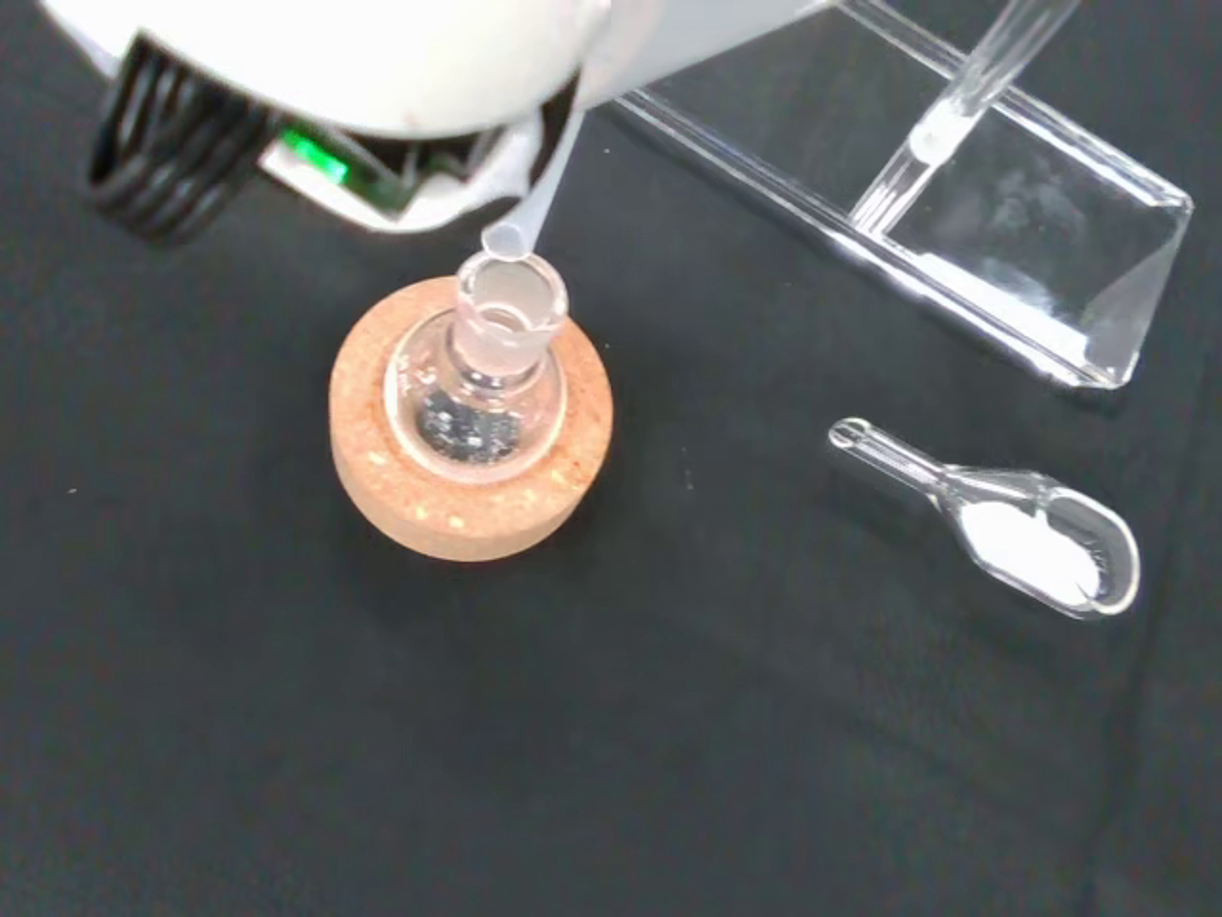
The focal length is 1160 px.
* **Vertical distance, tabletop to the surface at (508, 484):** 2.6 cm
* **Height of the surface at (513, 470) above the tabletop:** 2.7 cm
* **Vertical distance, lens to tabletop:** 33.2 cm
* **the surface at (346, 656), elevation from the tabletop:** 0.0 cm
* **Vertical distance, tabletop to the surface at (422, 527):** 2.2 cm
